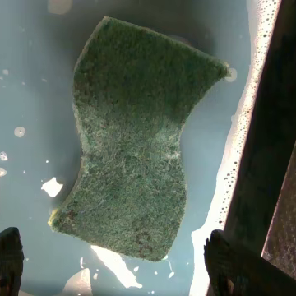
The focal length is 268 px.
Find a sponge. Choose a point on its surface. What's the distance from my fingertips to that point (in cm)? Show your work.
Where the fingertips would meet: at (112, 242), depth ~ 9.5 cm
Sponge: at (133, 141), depth ~ 13.6 cm
Ahead = object depth - fingertip depth = 13.6 - 9.5 = 4.1 cm
Right of the fingertips ~ 1.0 cm
Down from the fingertips ~ -3.7 cm
Distance = sqrt(ahead**2 + right**2 + down**2) = sqrt(4.1**2 + 1.0**2 + (-3.7)**2) = 5.6 cm
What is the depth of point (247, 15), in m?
0.14
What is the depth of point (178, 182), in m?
0.15
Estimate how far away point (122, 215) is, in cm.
14.2
